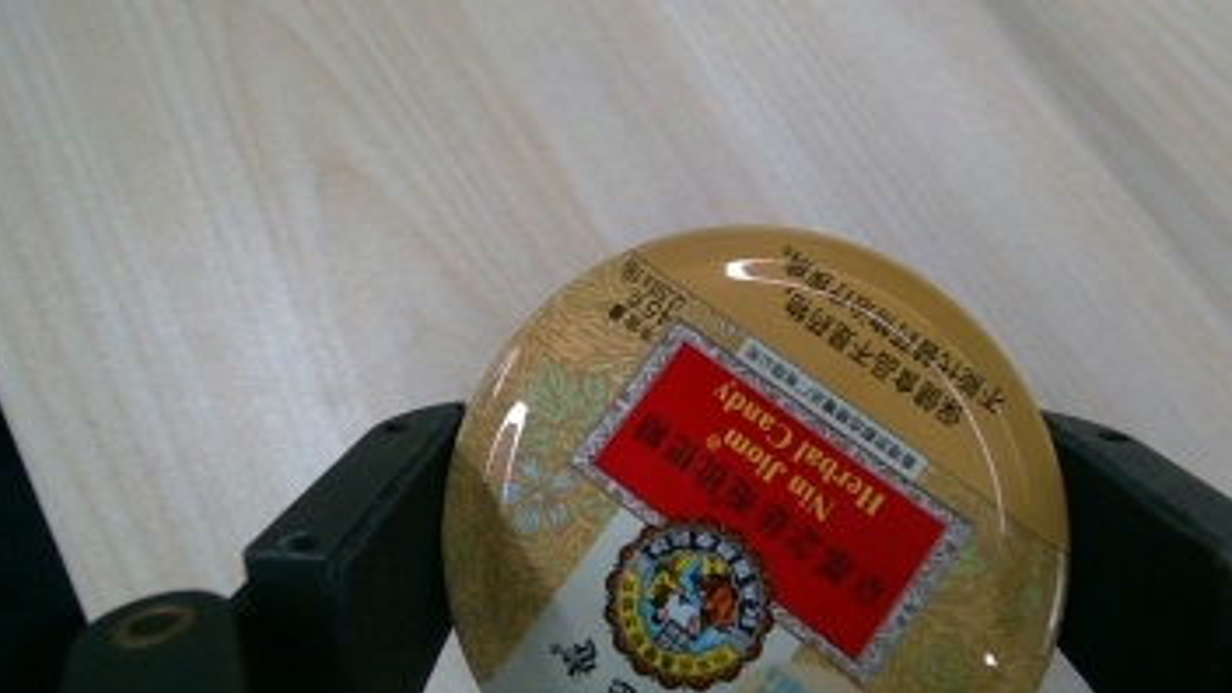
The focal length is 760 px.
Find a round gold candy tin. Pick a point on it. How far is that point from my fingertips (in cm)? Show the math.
Where the fingertips would meet: at (724, 435), depth ≈ 11.2 cm
Round gold candy tin: at (754, 512), depth ≈ 7.2 cm
Forward = object depth − fingertip depth = 7.2 − 11.2 = -4.0 cm
Right of the fingertips ≈ 0.0 cm
Down from the fingertips ≈ 0.5 cm
Total distance = √(forward² + right² + down²) = √((-4.0)² + 0.0² + 0.5²) = 4.0 cm
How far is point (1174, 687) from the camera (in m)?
0.067
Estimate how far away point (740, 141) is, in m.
0.139
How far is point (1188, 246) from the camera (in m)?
0.132
